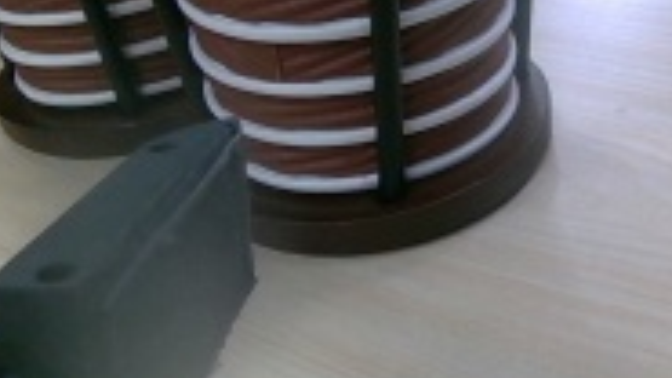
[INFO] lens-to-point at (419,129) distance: 19 centimetres
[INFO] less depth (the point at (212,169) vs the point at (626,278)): the point at (212,169)
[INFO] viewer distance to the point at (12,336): 7 centimetres
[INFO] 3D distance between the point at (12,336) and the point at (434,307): 12 centimetres
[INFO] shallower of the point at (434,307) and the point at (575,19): the point at (434,307)
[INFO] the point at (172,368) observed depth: 8 centimetres
